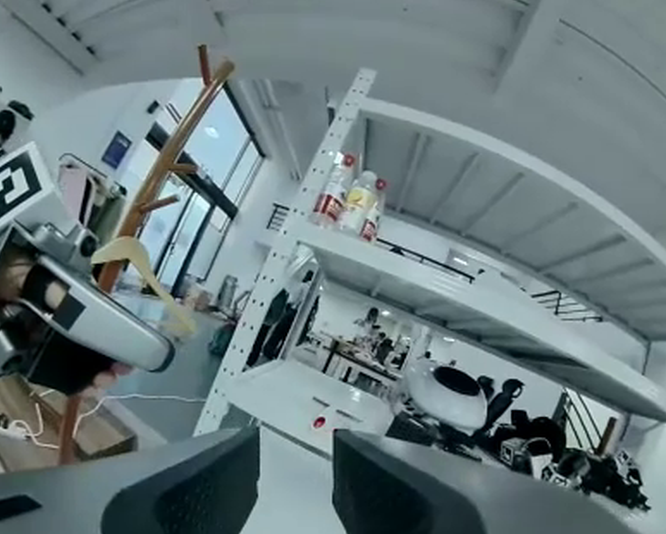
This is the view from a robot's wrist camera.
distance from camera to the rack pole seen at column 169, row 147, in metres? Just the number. 0.456
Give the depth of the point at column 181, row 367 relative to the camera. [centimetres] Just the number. 222.7
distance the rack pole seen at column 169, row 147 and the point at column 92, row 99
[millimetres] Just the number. 3280
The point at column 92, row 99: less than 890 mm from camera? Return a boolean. False
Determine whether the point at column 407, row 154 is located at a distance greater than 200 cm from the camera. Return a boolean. False
